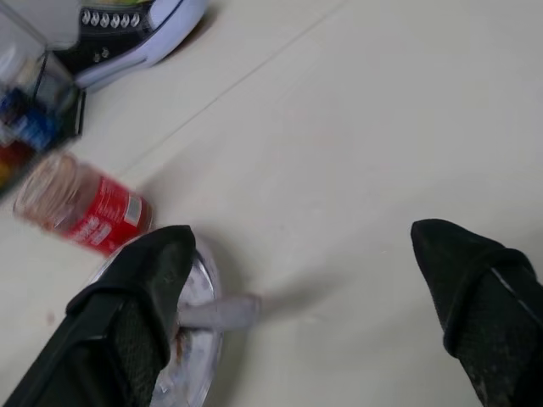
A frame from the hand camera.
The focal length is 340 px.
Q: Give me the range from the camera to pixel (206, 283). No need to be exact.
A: About 18 cm
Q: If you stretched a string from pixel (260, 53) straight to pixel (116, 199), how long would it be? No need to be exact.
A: About 19 cm
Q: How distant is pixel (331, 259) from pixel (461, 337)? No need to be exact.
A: About 9 cm
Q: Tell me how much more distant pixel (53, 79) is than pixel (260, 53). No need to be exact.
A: About 18 cm
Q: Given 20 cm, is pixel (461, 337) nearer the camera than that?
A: Yep
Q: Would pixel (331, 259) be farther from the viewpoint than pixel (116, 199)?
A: Nope
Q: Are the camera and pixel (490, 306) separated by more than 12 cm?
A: Nope
